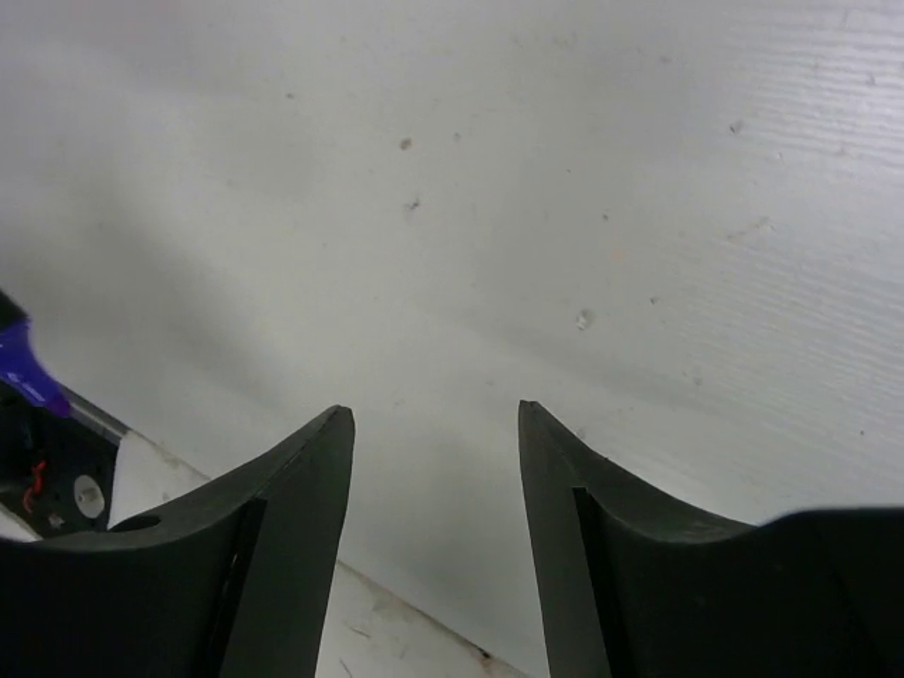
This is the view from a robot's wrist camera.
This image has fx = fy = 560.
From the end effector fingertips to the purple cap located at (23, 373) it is 11.1 cm.
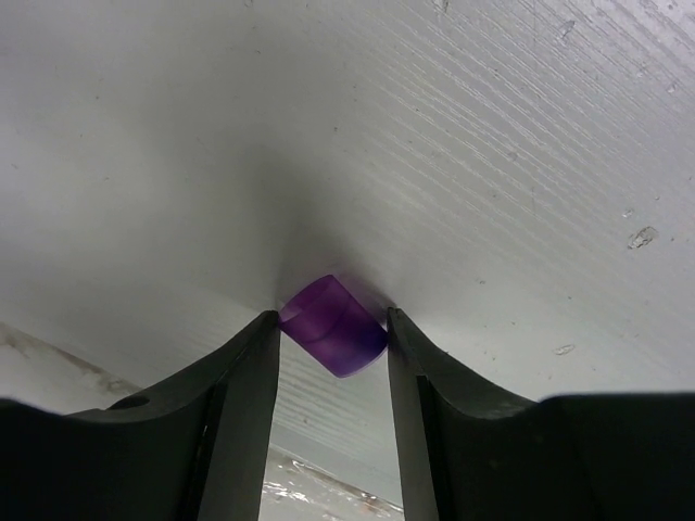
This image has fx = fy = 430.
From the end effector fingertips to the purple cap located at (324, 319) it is 1.1 cm.
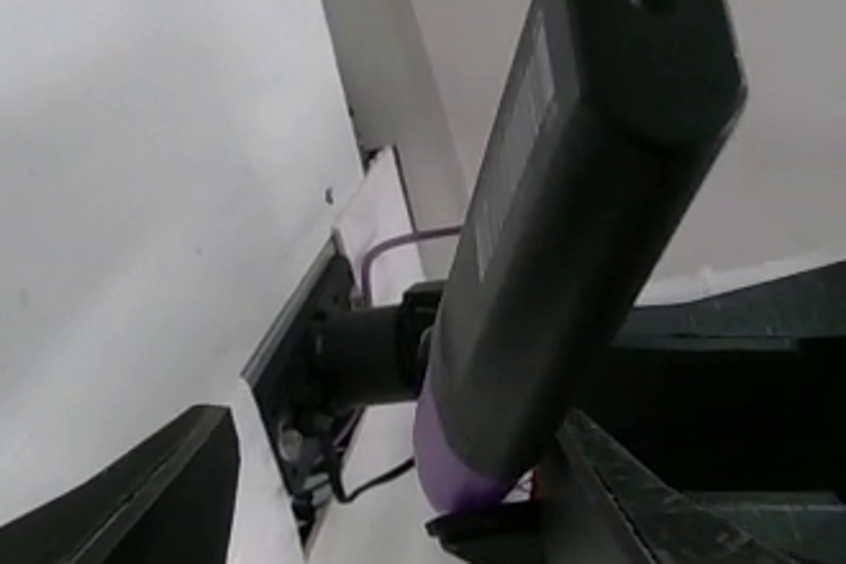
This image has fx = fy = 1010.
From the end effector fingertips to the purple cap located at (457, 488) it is 1.5 cm.
